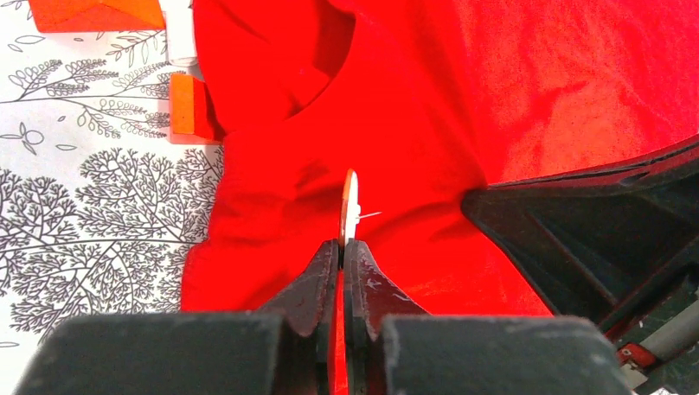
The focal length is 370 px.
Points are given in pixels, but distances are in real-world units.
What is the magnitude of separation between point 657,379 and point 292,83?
175mm

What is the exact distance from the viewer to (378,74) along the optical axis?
0.576 ft

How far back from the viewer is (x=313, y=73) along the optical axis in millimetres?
177

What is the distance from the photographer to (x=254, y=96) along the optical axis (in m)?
0.168

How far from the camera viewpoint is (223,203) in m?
0.164

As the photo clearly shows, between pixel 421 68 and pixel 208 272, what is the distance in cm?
14.3

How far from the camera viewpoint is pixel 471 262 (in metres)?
0.218

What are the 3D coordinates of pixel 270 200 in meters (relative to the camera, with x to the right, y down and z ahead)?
(-0.035, 0.001, 0.167)

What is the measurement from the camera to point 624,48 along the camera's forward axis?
368 millimetres

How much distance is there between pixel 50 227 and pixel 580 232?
0.686 ft

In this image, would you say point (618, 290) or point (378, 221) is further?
point (378, 221)

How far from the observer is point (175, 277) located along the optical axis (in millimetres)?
170

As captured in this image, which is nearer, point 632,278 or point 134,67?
point 632,278

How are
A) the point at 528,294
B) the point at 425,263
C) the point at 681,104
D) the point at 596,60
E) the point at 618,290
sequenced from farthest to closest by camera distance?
1. the point at 681,104
2. the point at 596,60
3. the point at 528,294
4. the point at 425,263
5. the point at 618,290

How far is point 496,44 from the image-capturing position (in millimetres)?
278

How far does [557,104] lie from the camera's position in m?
0.310

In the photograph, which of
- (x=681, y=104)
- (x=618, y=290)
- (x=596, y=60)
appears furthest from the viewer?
(x=681, y=104)

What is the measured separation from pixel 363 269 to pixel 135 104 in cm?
13.2

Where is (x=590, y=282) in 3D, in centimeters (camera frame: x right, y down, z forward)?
(8.8, 3.1, 13.3)

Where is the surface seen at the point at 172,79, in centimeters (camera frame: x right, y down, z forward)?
(-7.2, -4.9, 15.2)

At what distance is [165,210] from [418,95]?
5.14 inches

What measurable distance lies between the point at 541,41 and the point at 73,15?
1.034 feet

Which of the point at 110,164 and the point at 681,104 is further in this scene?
the point at 681,104
